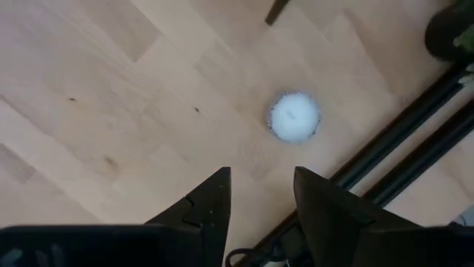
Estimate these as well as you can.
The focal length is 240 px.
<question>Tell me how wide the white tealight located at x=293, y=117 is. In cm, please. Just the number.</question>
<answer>5.9</answer>
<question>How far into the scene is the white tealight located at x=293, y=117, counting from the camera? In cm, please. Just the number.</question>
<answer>27.8</answer>
